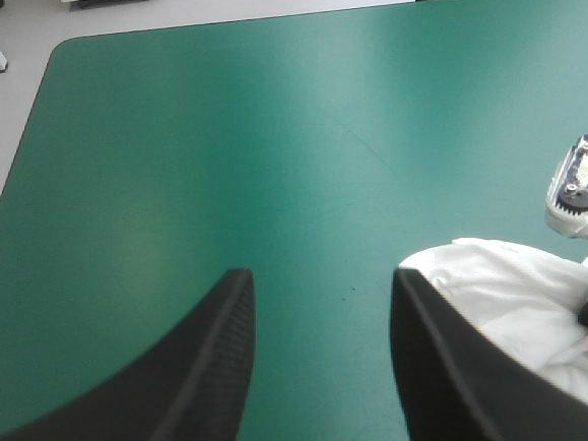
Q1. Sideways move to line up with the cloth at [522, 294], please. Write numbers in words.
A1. Eighteen centimetres to the right.

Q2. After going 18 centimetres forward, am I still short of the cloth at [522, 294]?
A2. Yes.

